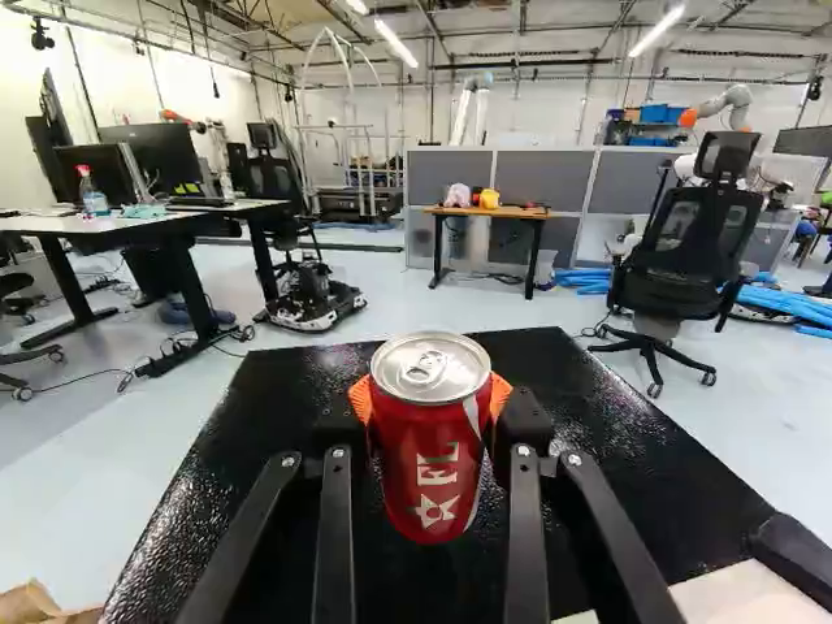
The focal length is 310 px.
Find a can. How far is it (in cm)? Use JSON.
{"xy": [429, 376], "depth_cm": 13.9}
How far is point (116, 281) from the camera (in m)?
2.993
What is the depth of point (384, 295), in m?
2.716
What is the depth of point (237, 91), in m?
7.092
